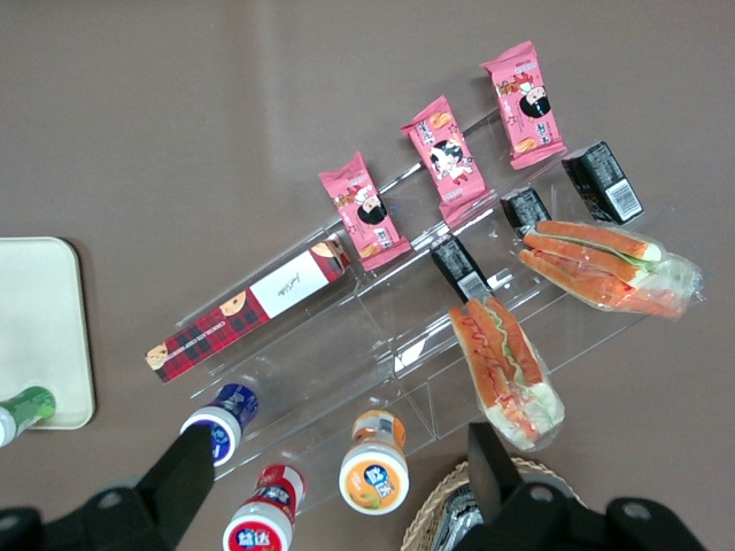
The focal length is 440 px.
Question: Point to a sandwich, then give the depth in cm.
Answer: (x=603, y=268), 30.7cm

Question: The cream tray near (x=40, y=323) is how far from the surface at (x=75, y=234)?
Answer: 13.4cm.

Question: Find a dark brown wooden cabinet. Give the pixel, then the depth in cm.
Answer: There isn't a dark brown wooden cabinet in this view.

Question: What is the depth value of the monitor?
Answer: The camera can't see the monitor from here.

